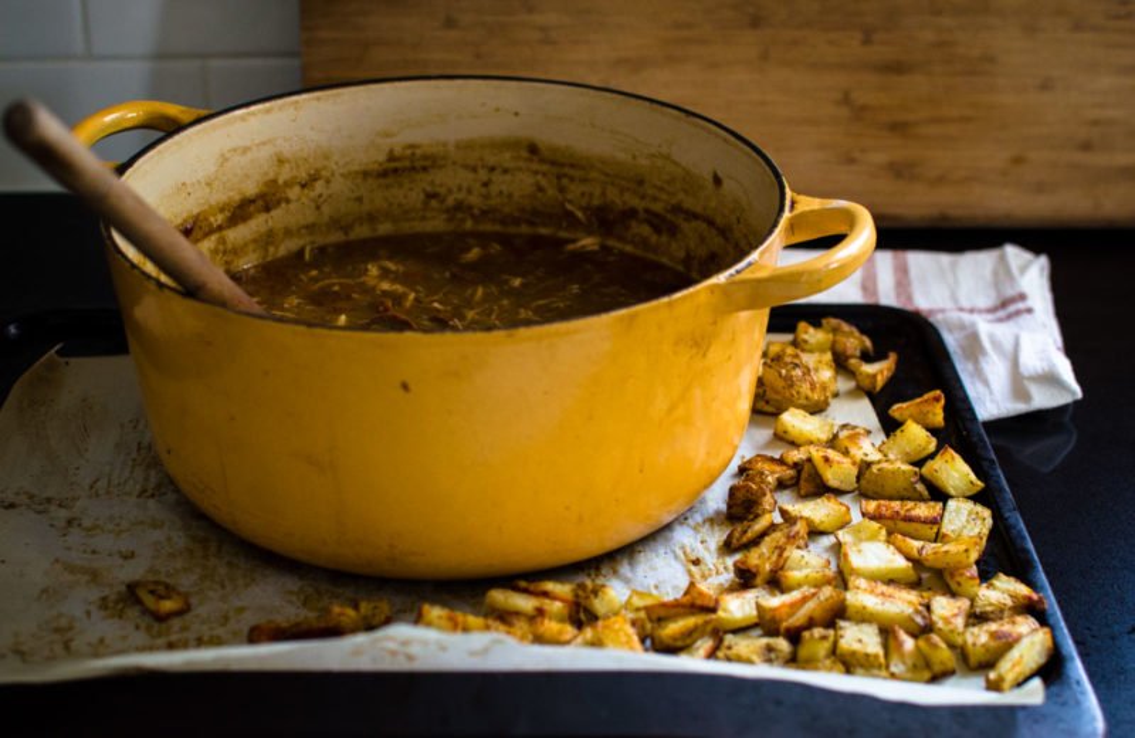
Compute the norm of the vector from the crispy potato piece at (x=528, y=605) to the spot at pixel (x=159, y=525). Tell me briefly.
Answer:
16.8 centimetres
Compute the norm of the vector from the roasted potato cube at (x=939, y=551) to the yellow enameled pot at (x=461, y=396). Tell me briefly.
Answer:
21.5 centimetres
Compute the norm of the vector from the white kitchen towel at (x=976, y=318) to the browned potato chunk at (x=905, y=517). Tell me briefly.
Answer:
22.6 centimetres
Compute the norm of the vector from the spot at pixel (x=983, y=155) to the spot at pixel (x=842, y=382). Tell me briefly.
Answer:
27.9 centimetres
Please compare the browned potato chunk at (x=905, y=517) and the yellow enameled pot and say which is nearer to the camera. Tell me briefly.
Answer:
The yellow enameled pot sits closer.
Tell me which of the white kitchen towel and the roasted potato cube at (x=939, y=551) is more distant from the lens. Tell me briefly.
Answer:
Probably the white kitchen towel.
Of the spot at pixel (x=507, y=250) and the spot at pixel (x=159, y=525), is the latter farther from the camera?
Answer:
No.
